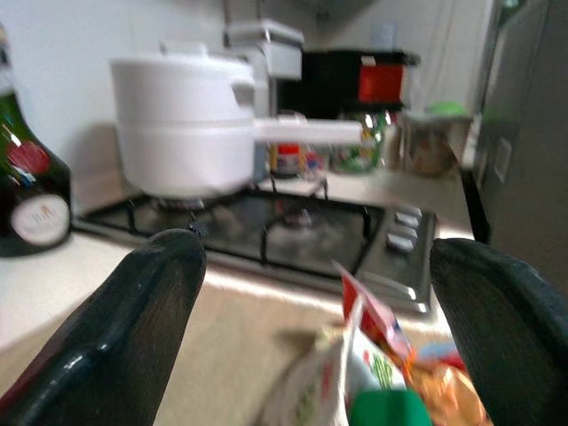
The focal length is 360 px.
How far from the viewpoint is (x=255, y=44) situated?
798 millimetres

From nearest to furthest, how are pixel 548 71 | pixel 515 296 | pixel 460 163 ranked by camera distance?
1. pixel 515 296
2. pixel 548 71
3. pixel 460 163

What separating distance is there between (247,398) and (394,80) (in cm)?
89.4

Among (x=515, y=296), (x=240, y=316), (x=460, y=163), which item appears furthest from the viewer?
(x=460, y=163)

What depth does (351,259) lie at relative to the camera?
0.385 metres

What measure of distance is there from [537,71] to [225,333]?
0.421 meters

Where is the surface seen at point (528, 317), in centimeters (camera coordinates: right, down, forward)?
(4.3, 1.8, 6.3)

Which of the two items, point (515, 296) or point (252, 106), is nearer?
point (515, 296)

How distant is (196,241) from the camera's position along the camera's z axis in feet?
0.311

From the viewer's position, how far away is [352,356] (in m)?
0.136

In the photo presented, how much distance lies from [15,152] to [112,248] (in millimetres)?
140

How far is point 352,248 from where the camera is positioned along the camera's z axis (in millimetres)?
409

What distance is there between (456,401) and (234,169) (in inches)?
14.04

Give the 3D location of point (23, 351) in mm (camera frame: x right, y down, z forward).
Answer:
(-196, 103, 269)

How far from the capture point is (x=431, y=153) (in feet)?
2.602

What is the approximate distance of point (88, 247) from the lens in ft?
1.415

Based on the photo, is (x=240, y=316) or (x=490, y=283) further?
(x=240, y=316)

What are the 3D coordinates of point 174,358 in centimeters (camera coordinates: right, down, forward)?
(-2.6, 3.3, 8.3)

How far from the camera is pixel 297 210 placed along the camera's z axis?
487 mm

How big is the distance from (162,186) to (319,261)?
21.5 cm

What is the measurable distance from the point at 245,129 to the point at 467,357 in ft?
1.371

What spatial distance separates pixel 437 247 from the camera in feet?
0.323

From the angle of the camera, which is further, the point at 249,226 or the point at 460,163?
the point at 460,163
